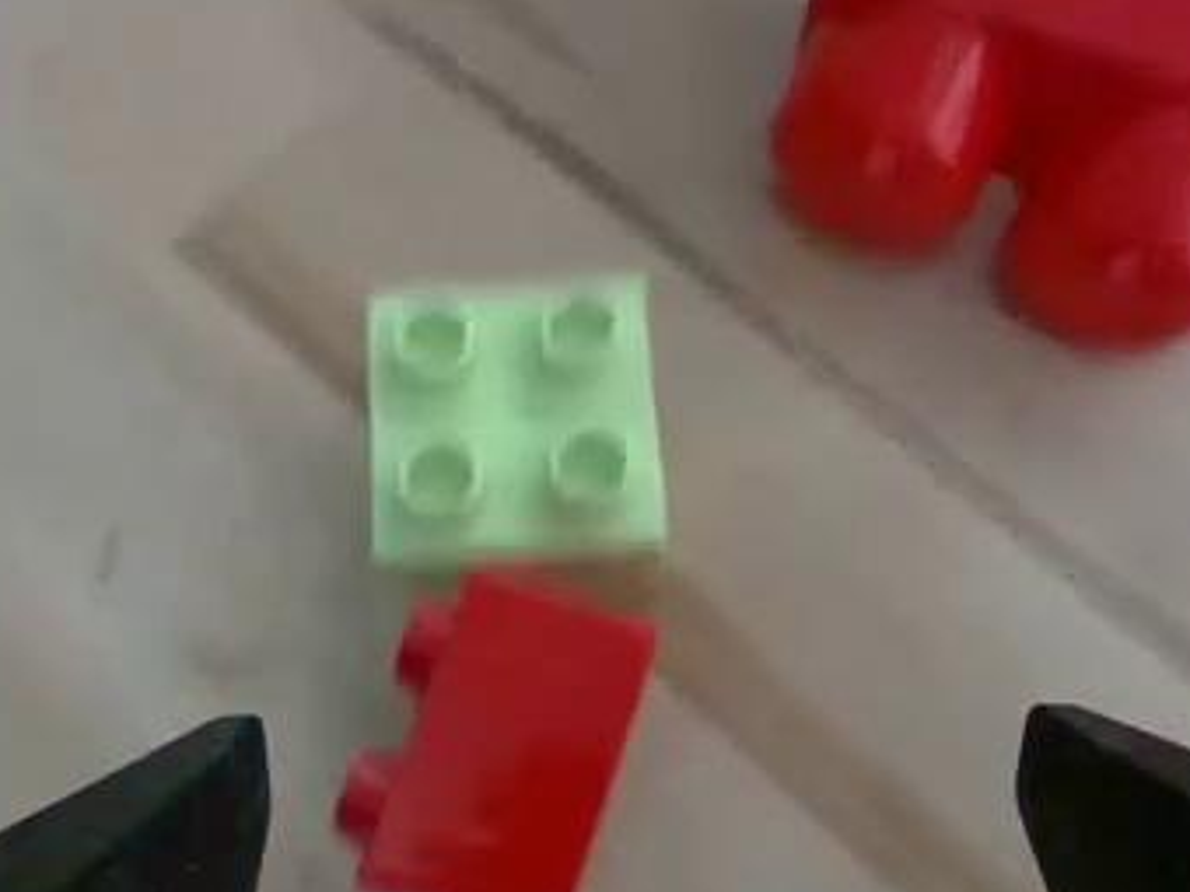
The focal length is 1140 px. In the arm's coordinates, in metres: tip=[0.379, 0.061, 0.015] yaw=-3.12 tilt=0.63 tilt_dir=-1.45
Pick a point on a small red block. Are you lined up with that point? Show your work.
Small red block: at (512, 746)
Spot straight below the gripper: (674, 796)
Error right in the picture ≈ -0.015 m
Error up in the picture ≈ 0.001 m
Picture right, in the arm's axes = (cos(yaw), sin(yaw)) = (cos(-3.12), sin(-3.12)) = (-1.000, -0.022)
Picture up, in the arm's axes = (-sin(yaw), cos(yaw)) = (0.022, -1.000)
Move = error right × picture right + error up × picture up = -0.015 × (-1.000, -0.022) + 0.001 × (0.022, -1.000) = (0.015, -0.001) m
Target = tip + move = (0.379, 0.061) + (0.015, -0.001) = (0.394, 0.060) m
Length of the move = √(0.015² + (-0.001)²) = 0.015 m
Lined up (within 0.02 m)? 0.015 < 0.02, so yes
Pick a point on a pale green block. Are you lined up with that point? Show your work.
Pale green block: at (516, 428)
Spot straight below the gripper: (674, 796)
Error right in the picture ≈ -0.017 m
Error up in the picture ≈ 0.037 m
Picture right, in the arm's axes = (cos(yaw), sin(yaw)) = (cos(-3.12), sin(-3.12)) = (-1.000, -0.022)
Picture up, in the arm's axes = (-sin(yaw), cos(yaw)) = (0.022, -1.000)
Move = error right × picture right + error up × picture up = -0.017 × (-1.000, -0.022) + 0.037 × (0.022, -1.000) = (0.018, -0.037) m
Target = tip + move = (0.379, 0.061) + (0.018, -0.037) = (0.397, 0.024) m
Length of the move = √(0.018² + (-0.037)²) = 0.041 m
Lined up (within 0.02 m)? 0.041 ≥ 0.02, so no
